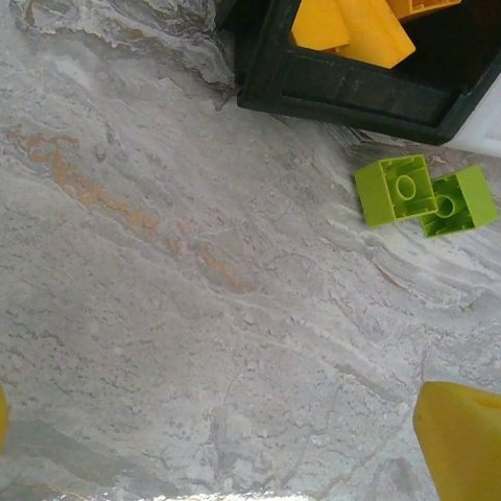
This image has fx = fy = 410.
Prompt: After going 270 millimetres forward, am I still short of the black bin at (356,88)?
Response: No.

Prompt: Which way is the black bin at (356,88), left or right of the gripper jaws? Reply in plain English.
Response: Relative to the gripper, the black bin at (356,88) is on the right.

Prompt: vertical distance from gripper axis to the black bin at (356,88) (end-effector frame)? Reply in plain English.
Response: On the wrist cam picture, the black bin at (356,88) is away from where the fingers aim, vertically, by 59 millimetres up.

